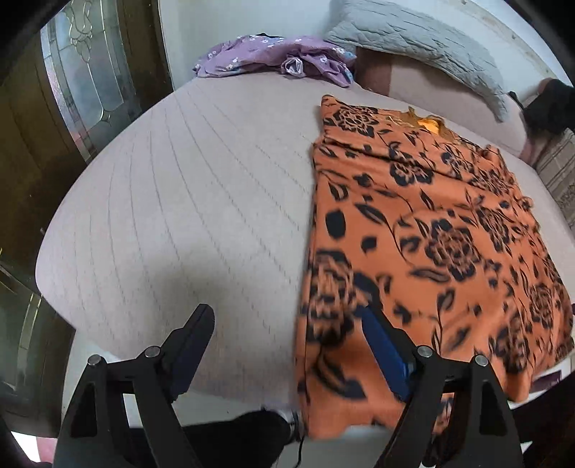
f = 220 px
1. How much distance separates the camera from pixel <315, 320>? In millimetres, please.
133
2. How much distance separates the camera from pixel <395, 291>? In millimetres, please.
146
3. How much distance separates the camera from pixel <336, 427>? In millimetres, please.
102
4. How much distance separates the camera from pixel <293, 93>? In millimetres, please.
399
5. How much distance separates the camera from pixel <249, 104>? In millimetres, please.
358
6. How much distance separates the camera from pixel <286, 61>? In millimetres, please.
424
